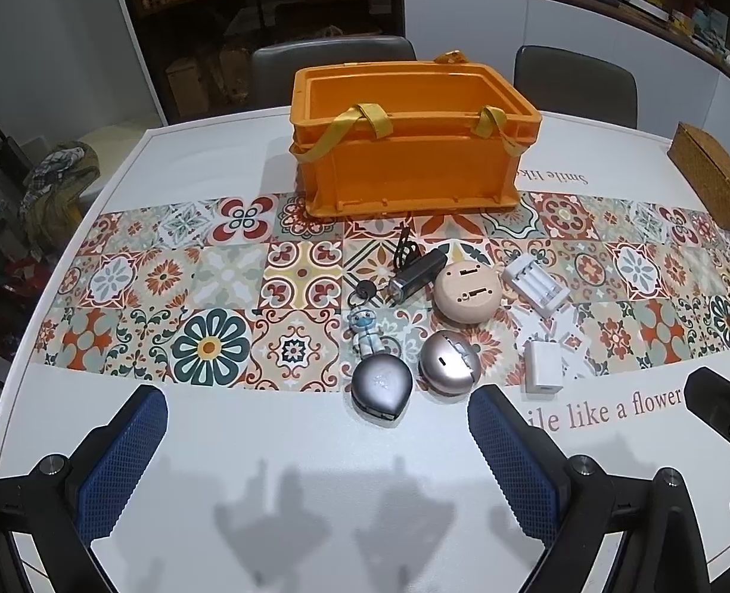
> What's the camera's distance to pixel x=459, y=83?
47.8 centimeters
> I need to know which of pixel x=82, y=101 and pixel x=394, y=324 is farther from the camera.
pixel x=82, y=101
> what depth is pixel x=592, y=174 at
53.8 centimeters
> Find the distance between pixel x=307, y=366 and the camera.
35.1 centimeters
> Does the gap between the lens and pixel x=124, y=358 exceed 59 centimeters?
no
> What's the depth to pixel x=509, y=371?
34.3 centimeters
